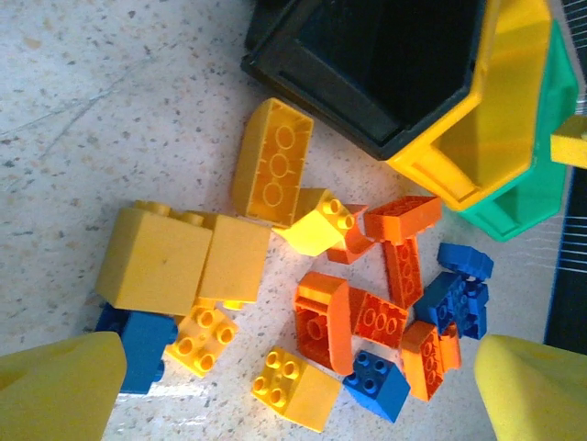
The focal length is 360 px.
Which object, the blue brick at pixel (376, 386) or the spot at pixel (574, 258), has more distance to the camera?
The spot at pixel (574, 258), by depth.

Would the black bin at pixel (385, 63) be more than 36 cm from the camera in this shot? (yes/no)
No

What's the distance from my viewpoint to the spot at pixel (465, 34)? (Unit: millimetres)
Close to 213 mm.

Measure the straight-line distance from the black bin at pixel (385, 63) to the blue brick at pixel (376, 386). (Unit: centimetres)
Estimated: 23.1 cm.

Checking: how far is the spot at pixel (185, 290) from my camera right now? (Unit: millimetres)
Roughly 150 mm.

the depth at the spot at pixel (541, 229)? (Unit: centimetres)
60.3 cm from the camera.

